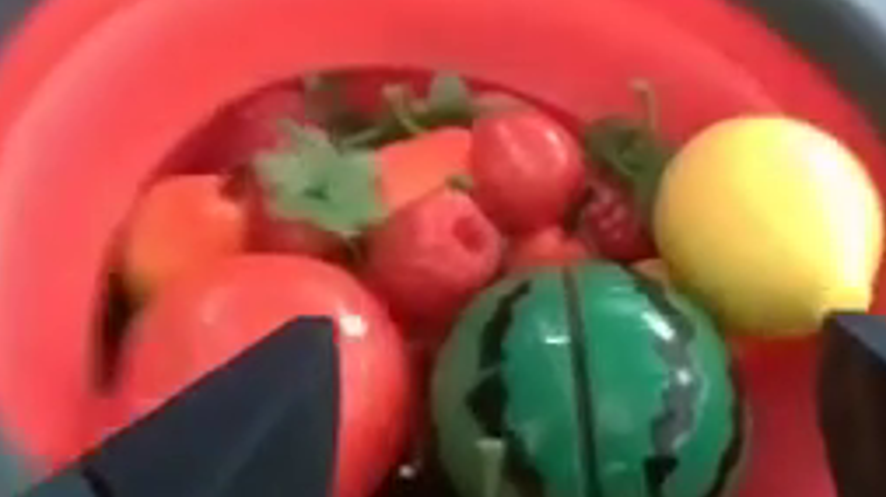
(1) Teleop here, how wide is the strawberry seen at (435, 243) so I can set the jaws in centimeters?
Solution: 2.4
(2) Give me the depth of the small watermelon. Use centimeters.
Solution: 18.8
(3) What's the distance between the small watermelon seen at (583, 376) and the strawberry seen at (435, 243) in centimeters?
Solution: 4.0
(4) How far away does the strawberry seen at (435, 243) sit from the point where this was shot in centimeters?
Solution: 21.1
